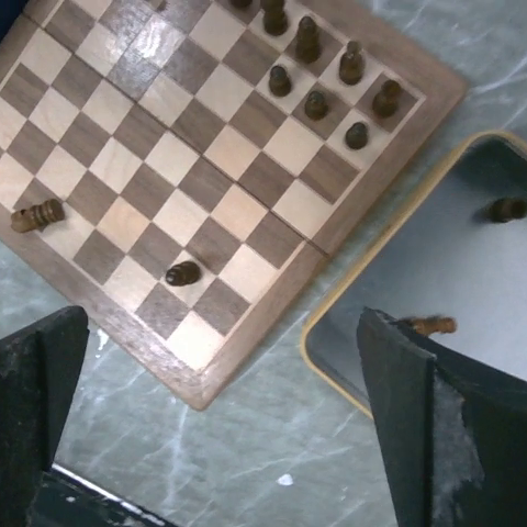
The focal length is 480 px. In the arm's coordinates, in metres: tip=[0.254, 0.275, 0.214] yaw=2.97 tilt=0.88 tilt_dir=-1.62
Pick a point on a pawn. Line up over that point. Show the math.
Pawn: at (184, 273)
Going straight down, the gripper lands at: (272, 288)
Error right in the picture ≈ -0.059 m
Error up in the picture ≈ 0.010 m
Picture right, in the arm's axes = (cos(yaw), sin(yaw)) = (cos(2.97), sin(2.97)) = (-0.985, 0.171)
Picture up, in the arm's axes = (-sin(yaw), cos(yaw)) = (-0.171, -0.985)
Move = error right × picture right + error up × picture up = -0.059 × (-0.985, 0.171) + 0.010 × (-0.171, -0.985) = (0.056, -0.020) m
Target = tip + move = (0.254, 0.275) + (0.056, -0.020) = (0.310, 0.255) m
Length of the move = √(0.056² + (-0.020)²) = 0.059 m
Lined up already (within 0.02 m)? 0.059 ≥ 0.02, so no
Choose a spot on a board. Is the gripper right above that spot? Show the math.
Board: at (123, 120)
Going straight down, the gripper lands at: (272, 288)
Error right in the picture ≈ -0.107 m
Error up in the picture ≈ 0.120 m
Picture right, in the arm's axes = (cos(yaw), sin(yaw)) = (cos(2.97), sin(2.97)) = (-0.985, 0.171)
Picture up, in the arm's axes = (-sin(yaw), cos(yaw)) = (-0.171, -0.985)
Move = error right × picture right + error up × picture up = -0.107 × (-0.985, 0.171) + 0.120 × (-0.171, -0.985) = (0.085, -0.136) m
Target = tip + move = (0.254, 0.275) + (0.085, -0.136) = (0.339, 0.139) m
Length of the move = √(0.085² + (-0.136)²) = 0.160 m
Lined up (within 0.02 m)? 0.160 ≥ 0.02, so no
